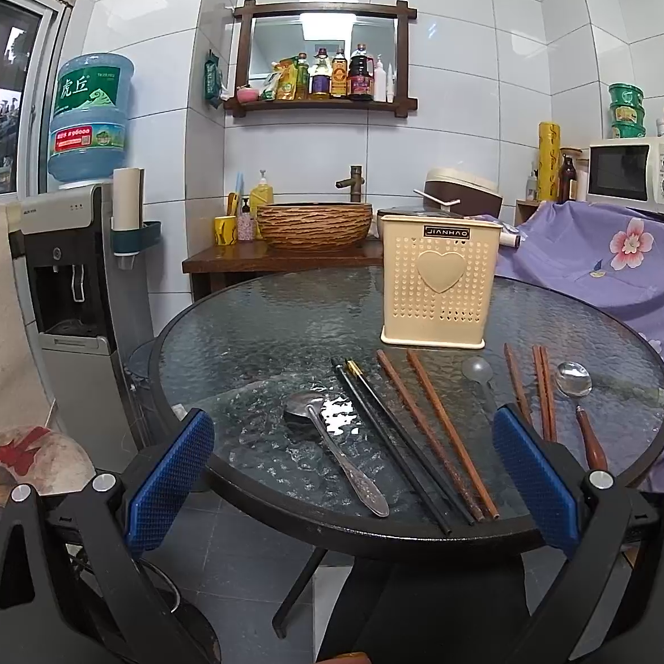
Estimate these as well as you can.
- Please work out how wide the cream holder is.
- 0.132 m
- Estimate the true distance between the wood-handled spoon at (579, 404) and the metal spoon at (338, 446).
- 0.249 m
- How far does the metal spoon at (338, 446) lie from the point of view of this shot?
- 0.245 m
